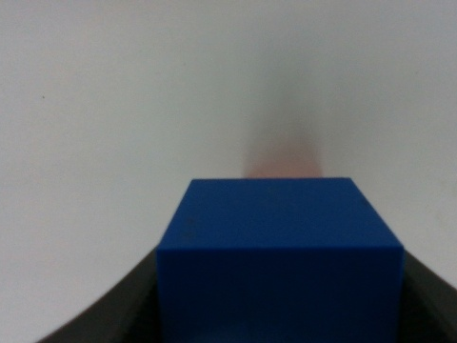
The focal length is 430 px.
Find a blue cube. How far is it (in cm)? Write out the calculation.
Pixel: (280, 251)
Edge pixels: (156, 260), (403, 260)
Apparent size = 403 - 156 = 247 px
True size: about 5.8 cm
Distance = focal length * true size / apparent size = 430 * 5.8 / 247 = 10.1 cm
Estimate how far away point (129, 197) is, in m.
0.252
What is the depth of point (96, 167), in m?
0.251
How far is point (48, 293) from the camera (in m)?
0.260
